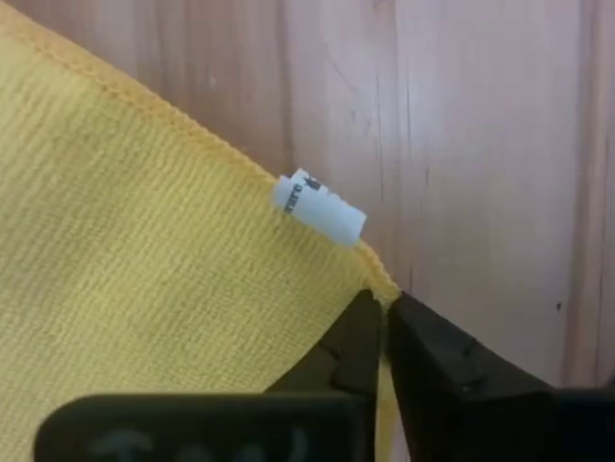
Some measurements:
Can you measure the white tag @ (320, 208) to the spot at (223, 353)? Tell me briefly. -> Approximately 1.7 in.
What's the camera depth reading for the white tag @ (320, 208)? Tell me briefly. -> I'd say 3.9 in.
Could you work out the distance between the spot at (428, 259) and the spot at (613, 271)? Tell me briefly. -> Around 2.2 in, point to point.
